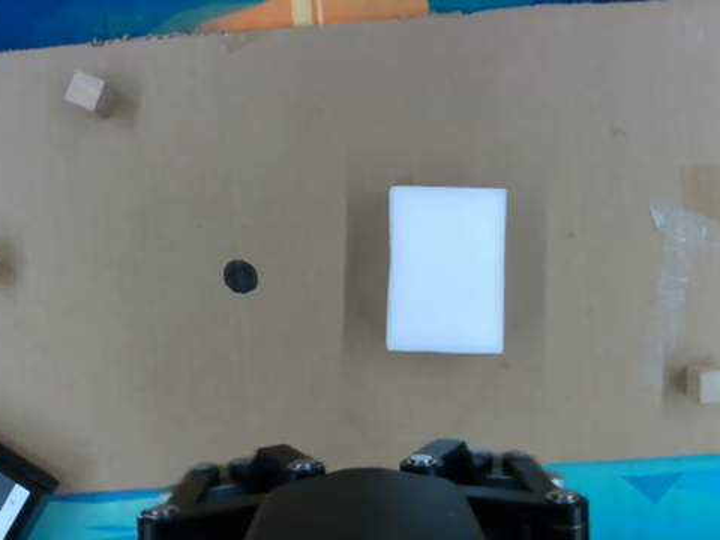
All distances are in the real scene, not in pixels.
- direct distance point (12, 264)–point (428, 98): 289 millimetres
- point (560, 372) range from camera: 439 millimetres
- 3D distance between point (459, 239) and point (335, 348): 109 millimetres
